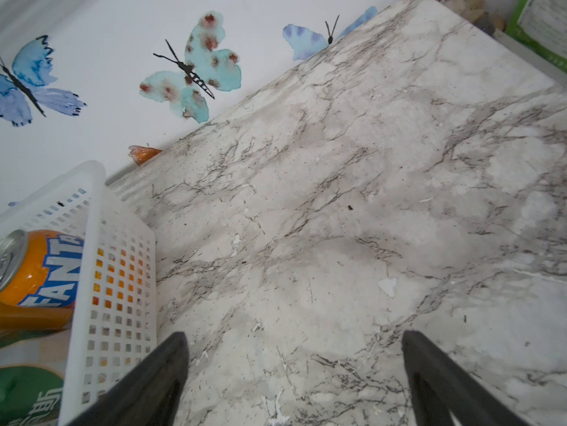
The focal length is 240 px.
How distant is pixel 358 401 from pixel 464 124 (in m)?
0.25

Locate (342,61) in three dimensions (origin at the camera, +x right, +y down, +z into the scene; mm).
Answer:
(82, -193, 325)

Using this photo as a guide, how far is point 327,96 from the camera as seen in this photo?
311 mm

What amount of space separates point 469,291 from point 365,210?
0.10m

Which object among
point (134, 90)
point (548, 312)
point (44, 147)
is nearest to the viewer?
point (548, 312)

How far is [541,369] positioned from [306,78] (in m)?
0.36

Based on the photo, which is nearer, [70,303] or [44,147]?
[70,303]

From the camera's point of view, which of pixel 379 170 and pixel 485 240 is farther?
pixel 379 170

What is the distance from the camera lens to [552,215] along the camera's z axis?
17.8 centimetres

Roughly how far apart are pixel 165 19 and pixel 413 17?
12.34 inches

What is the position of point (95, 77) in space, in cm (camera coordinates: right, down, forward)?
(-24.8, -16.6, 32.1)

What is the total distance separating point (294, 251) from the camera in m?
0.25

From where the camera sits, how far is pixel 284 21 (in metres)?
0.32

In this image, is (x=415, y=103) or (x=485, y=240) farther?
(x=415, y=103)

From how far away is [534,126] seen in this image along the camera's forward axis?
0.672ft

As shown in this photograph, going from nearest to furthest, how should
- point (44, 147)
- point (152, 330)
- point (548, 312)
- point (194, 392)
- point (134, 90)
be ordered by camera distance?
point (548, 312) → point (194, 392) → point (152, 330) → point (134, 90) → point (44, 147)

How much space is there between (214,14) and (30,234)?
295 mm

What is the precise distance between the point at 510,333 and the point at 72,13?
500mm

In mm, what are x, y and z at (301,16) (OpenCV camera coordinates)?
(25, -248, 322)

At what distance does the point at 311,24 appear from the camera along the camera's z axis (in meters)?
0.33

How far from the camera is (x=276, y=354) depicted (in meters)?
0.22

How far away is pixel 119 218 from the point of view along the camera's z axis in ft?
0.85

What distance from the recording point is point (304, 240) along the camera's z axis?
0.25 meters
